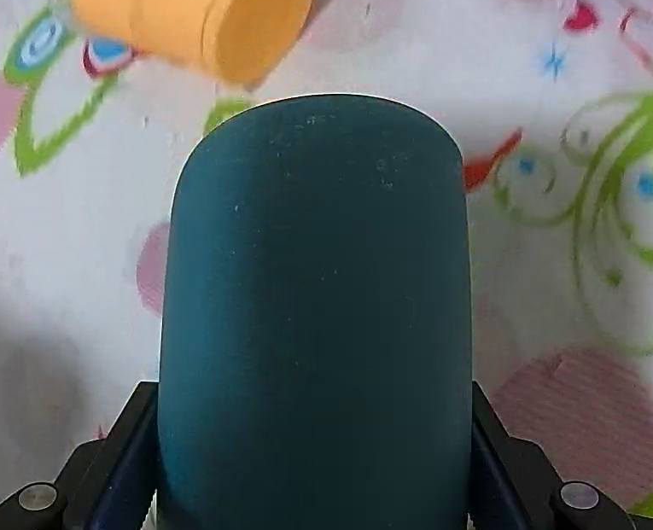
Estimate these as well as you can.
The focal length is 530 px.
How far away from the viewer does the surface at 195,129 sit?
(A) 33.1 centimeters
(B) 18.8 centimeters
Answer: B
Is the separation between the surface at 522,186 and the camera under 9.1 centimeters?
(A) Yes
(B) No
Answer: B
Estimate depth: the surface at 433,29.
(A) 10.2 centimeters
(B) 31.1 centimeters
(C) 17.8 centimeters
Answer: C
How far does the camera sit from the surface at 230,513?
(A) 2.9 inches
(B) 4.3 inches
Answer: A
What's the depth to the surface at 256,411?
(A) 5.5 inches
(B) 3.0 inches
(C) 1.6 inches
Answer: B
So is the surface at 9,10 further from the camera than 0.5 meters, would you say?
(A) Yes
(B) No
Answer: B
